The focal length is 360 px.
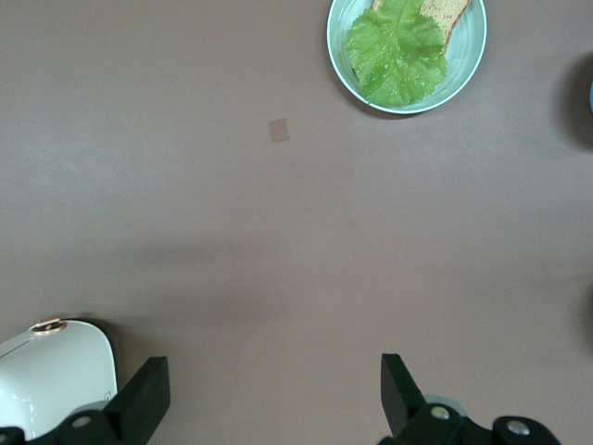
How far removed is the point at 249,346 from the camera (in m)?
0.520

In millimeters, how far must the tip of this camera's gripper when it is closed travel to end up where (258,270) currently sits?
346

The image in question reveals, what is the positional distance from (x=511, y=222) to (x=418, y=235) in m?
0.129

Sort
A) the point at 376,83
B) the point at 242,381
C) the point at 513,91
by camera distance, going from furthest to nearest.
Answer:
the point at 242,381, the point at 513,91, the point at 376,83

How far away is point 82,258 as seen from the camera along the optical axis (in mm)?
513

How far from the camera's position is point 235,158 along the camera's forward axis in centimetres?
49.0

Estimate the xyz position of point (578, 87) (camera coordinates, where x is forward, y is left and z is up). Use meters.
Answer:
(0.466, -0.365, 0.182)

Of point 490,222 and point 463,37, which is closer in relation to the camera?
point 463,37

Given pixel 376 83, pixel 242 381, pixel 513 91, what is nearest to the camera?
pixel 376 83

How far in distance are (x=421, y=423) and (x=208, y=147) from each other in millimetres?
451

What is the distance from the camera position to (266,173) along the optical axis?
491 millimetres

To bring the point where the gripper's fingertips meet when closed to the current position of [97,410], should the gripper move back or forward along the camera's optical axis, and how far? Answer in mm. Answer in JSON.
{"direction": "back", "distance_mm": 54}

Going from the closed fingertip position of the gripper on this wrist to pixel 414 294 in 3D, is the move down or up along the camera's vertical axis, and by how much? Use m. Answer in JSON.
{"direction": "down", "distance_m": 0.033}

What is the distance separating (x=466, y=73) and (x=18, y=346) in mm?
661

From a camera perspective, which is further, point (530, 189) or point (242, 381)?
point (242, 381)

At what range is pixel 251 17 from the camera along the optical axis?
46.9 cm

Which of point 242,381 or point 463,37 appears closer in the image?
point 463,37

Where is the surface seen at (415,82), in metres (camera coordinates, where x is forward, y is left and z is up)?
(0.439, -0.143, 0.177)

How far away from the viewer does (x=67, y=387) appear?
430mm

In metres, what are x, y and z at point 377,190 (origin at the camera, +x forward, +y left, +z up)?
(0.489, -0.106, 0.049)

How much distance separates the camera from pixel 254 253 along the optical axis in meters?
0.504

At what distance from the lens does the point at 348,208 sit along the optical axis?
19.41 inches

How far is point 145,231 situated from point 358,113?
0.335m

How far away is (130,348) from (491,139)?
1.932 feet

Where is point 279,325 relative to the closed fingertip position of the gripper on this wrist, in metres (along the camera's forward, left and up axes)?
(0.351, 0.018, -0.080)

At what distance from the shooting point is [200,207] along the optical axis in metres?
0.499

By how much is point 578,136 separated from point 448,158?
172 millimetres
